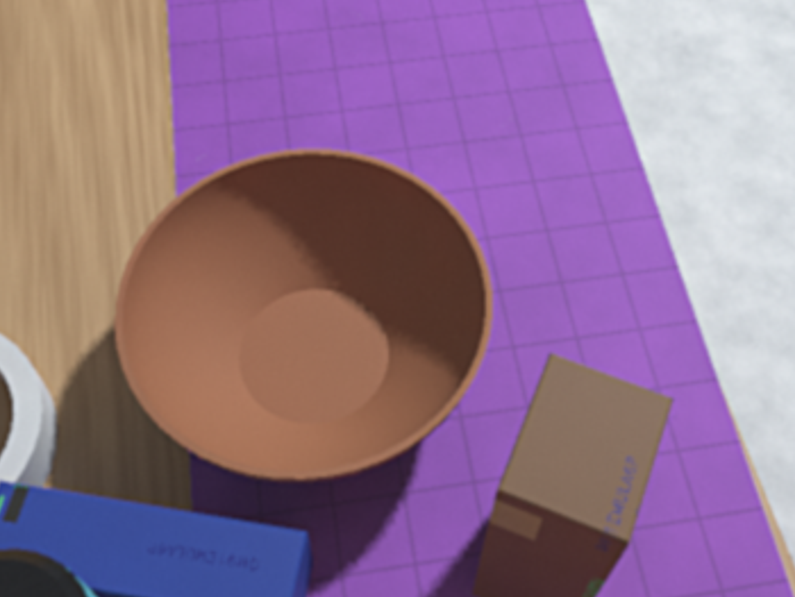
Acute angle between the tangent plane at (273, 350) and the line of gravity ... 90 deg
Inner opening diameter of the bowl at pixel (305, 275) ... 5.7 inches
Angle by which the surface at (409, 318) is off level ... 39 deg
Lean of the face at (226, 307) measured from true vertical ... 51 deg
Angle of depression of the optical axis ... 61 deg
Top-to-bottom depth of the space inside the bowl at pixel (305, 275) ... 2.0 inches
